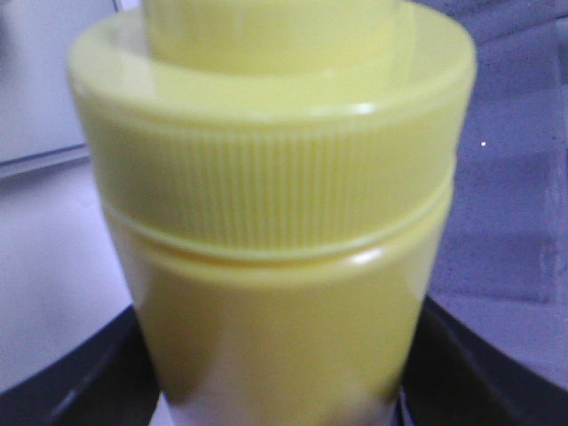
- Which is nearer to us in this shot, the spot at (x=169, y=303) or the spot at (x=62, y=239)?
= spot at (x=169, y=303)
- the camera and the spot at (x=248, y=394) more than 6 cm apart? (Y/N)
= Y
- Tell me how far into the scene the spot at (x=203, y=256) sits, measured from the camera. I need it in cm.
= 6.1
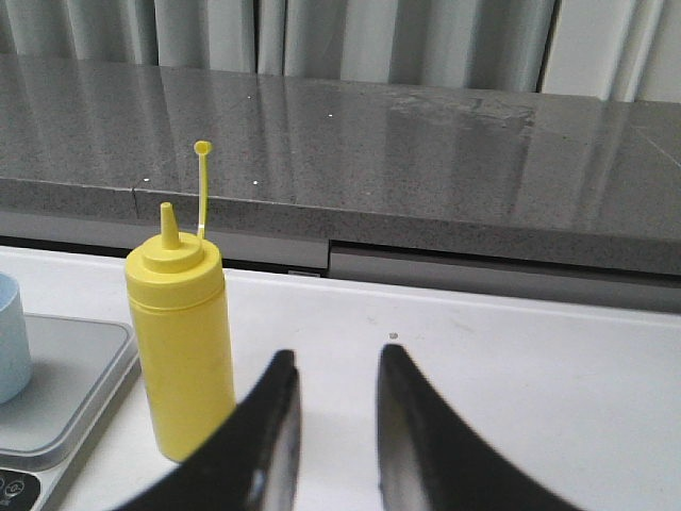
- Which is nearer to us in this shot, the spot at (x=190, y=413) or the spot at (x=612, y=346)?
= spot at (x=190, y=413)
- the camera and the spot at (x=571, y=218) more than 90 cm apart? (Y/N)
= N
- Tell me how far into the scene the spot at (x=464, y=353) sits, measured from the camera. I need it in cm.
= 51.5
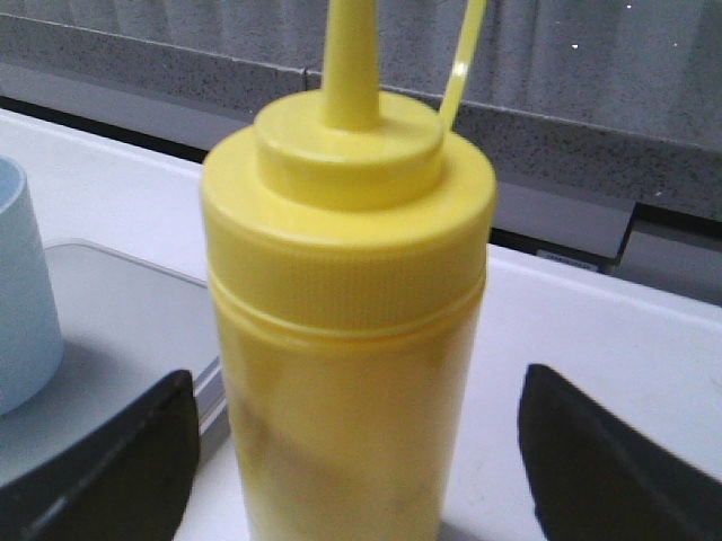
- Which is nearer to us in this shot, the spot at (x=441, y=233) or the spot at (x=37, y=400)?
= spot at (x=441, y=233)
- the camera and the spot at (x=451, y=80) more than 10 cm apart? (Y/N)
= Y
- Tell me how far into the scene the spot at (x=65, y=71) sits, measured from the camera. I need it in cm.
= 49.7
